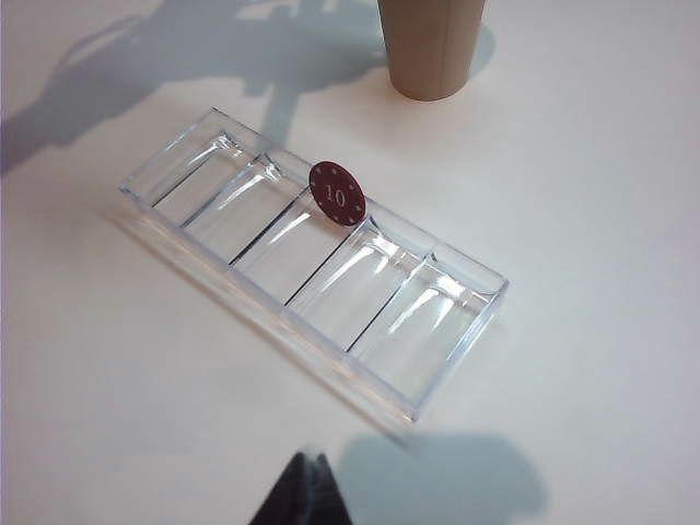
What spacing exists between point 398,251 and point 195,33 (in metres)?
0.256

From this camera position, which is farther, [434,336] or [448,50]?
[448,50]

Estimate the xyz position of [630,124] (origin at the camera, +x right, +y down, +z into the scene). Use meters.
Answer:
(0.163, -0.081, 0.297)

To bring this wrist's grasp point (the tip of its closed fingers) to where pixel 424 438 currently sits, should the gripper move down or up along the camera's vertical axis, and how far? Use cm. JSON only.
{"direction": "down", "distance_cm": 4.1}

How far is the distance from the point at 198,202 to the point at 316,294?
10.0 cm

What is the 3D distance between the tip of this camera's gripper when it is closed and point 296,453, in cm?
13.6

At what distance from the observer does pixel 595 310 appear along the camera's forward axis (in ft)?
0.793

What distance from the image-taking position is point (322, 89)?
1.120ft

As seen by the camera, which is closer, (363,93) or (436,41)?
(436,41)

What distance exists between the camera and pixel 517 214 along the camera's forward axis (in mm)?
274

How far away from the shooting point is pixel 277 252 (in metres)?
0.277

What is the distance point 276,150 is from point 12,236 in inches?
6.64

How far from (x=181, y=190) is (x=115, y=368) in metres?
0.113

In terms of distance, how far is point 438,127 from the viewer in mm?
312

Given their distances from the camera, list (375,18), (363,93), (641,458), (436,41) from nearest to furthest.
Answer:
(641,458), (436,41), (363,93), (375,18)

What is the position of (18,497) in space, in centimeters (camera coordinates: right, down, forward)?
(-15.4, 10.8, 22.6)

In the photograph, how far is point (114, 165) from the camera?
325 millimetres

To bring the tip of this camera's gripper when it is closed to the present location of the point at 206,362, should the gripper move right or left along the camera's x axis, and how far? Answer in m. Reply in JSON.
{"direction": "left", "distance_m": 0.066}

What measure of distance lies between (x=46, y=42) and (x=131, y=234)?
0.757ft

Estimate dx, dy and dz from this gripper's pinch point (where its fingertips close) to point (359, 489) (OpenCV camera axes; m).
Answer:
(0.010, 0.060, 0.116)

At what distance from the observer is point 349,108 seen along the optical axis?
0.329 metres

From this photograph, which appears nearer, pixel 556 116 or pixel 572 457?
pixel 572 457

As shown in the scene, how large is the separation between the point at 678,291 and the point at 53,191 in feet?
1.192

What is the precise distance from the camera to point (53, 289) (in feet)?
0.923

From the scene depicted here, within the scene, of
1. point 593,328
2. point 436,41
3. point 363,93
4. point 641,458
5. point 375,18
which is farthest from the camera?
point 375,18

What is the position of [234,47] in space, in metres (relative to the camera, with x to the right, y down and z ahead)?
(-0.091, -0.160, 0.374)

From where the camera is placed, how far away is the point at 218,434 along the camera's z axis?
0.230 metres
